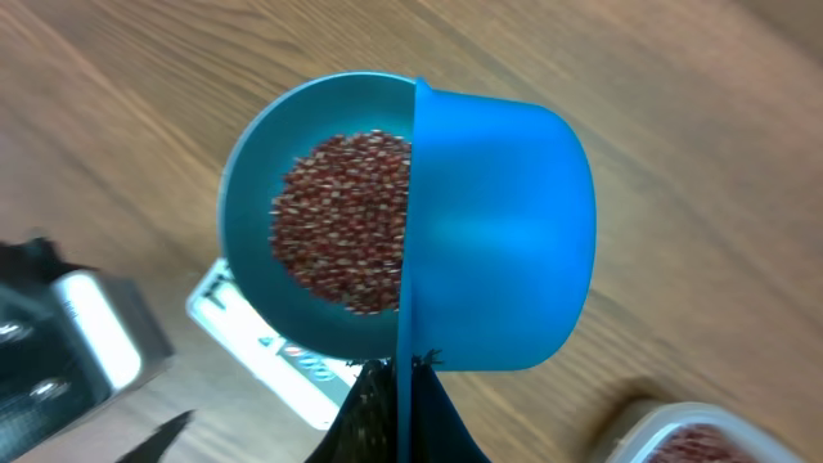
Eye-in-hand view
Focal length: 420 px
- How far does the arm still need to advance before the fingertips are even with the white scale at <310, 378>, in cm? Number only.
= 17
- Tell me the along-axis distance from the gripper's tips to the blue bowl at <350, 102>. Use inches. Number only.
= 8
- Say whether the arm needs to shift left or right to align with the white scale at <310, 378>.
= left
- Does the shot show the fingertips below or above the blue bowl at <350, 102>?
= below
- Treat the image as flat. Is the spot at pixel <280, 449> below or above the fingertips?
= below
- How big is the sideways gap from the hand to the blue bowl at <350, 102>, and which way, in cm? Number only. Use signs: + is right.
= -4
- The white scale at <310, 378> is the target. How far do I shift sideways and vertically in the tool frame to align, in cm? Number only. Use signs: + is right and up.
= -8, -17
